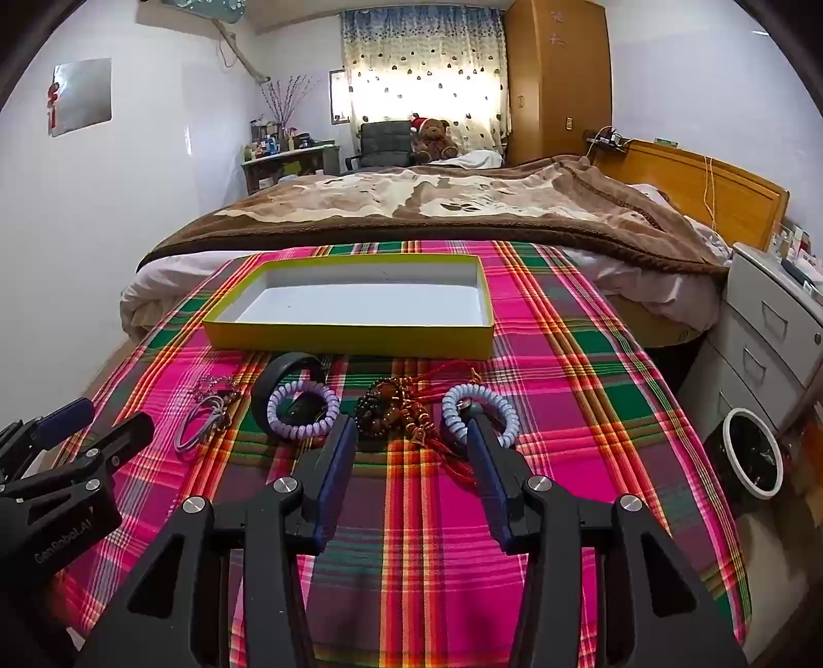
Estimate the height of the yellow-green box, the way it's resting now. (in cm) Approx. 3.2 cm
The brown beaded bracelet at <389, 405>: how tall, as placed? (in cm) Approx. 1.8 cm
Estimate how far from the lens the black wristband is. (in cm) Approx. 21.1 cm
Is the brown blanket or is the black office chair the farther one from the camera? The black office chair
